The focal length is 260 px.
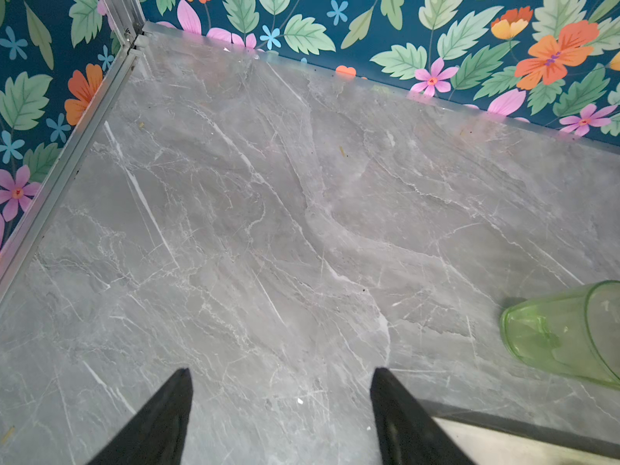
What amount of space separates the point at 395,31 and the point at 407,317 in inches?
13.95

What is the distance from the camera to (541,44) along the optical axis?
0.369m

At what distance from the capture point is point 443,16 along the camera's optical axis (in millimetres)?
354

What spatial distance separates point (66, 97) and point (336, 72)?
1.267 feet

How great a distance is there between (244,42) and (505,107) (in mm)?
426

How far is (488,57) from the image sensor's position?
38.9cm

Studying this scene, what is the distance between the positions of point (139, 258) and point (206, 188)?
0.340 feet

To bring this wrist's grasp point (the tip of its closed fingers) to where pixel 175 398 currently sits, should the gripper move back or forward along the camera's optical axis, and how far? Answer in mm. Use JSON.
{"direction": "back", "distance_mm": 18}

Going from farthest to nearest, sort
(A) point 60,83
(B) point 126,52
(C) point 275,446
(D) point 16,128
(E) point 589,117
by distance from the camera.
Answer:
(E) point 589,117 > (B) point 126,52 > (A) point 60,83 > (D) point 16,128 > (C) point 275,446

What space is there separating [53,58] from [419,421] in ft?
1.614

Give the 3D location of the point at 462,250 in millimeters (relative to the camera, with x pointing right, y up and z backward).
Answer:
(186, -21, -343)

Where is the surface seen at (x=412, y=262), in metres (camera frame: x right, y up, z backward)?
(0.120, -0.034, -0.324)

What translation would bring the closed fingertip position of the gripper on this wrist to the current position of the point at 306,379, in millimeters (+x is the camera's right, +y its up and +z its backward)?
(6, -86, -166)

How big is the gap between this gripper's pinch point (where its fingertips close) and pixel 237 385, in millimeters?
186

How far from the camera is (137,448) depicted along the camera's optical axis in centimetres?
5.7

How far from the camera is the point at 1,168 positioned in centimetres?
26.6

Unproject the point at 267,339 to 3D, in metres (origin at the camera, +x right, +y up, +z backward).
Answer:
(-0.045, -0.103, -0.264)

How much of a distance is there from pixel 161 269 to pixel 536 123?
1.965ft

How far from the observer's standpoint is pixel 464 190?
0.374 meters

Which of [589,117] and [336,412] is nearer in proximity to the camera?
[336,412]

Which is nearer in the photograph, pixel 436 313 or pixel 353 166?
pixel 436 313

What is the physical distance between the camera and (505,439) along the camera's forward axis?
0.895 ft

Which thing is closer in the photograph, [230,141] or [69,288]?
[69,288]

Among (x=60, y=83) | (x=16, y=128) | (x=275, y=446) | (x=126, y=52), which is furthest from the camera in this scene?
(x=126, y=52)

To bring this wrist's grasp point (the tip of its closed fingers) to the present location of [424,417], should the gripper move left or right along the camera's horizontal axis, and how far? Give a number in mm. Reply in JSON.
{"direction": "right", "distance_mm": 40}

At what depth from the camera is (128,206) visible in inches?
11.01

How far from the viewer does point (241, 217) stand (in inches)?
11.87
